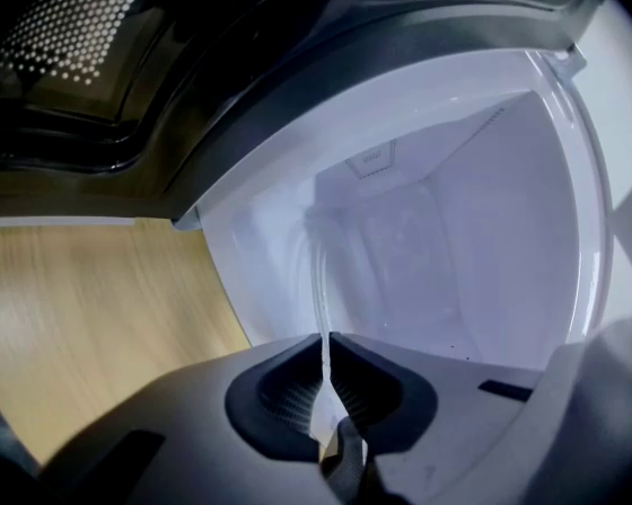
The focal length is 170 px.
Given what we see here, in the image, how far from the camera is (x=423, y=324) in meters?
0.283

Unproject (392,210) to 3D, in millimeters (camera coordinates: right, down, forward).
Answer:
(139, -78, 291)

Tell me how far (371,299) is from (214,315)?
282 mm

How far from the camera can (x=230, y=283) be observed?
0.108 metres

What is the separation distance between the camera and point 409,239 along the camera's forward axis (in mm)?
287

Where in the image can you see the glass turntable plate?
(322,293)

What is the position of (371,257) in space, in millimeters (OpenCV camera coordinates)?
(111, 10, 328)

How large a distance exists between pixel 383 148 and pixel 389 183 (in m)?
0.124

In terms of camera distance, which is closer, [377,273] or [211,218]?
[211,218]

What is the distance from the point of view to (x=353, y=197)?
28.9cm

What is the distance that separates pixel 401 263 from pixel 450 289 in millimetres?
103

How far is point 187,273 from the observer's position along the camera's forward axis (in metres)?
0.106

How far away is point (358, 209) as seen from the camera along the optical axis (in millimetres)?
315

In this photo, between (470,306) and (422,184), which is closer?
(470,306)

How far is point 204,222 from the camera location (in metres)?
0.103

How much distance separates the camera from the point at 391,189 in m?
0.280

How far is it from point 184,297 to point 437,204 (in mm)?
344

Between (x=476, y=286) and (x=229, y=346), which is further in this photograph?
(x=476, y=286)
